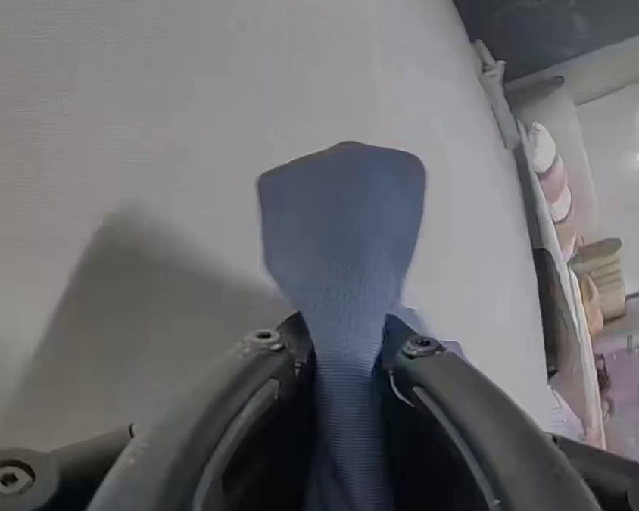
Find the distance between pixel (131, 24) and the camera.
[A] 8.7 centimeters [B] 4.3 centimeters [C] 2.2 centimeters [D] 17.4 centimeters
D
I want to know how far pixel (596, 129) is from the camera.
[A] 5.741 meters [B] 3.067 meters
B
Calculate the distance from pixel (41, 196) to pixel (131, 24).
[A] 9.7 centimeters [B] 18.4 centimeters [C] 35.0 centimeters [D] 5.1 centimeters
A
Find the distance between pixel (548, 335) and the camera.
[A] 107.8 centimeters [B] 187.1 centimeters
B
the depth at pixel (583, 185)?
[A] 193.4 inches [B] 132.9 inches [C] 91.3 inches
B
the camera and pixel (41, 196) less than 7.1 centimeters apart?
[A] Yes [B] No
B
